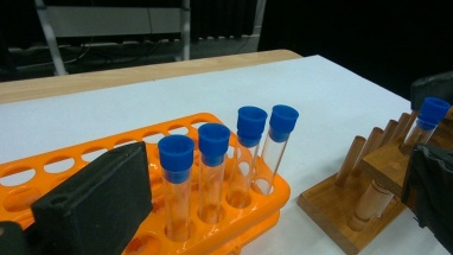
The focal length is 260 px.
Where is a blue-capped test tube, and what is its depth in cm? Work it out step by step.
Pixel: (214, 132)
Opposite edges: (199, 173), (223, 173)
Apparent span = 223 - 199 = 24 px
True span ≈ 1.3 cm
Depth = focal length * true span / apparent span = 260 * 1.3 / 24 = 14.1 cm
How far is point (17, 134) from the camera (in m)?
0.258
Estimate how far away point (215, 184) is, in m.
0.146
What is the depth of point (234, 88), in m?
0.414
